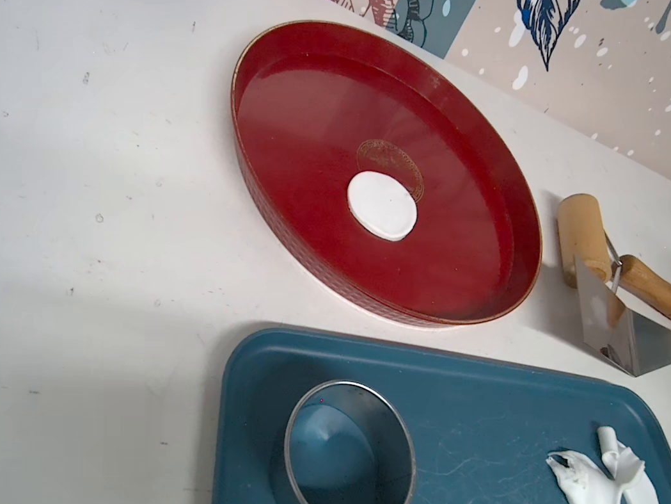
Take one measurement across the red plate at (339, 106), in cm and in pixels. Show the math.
Physical span ≈ 29.3 cm
Opposite edges: (255, 39), (504, 313)
Span in pixels = √((504 − 255)² + (313 − 39)²) = 370 px
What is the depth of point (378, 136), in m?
0.405
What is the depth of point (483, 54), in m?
0.552
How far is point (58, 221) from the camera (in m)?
0.244
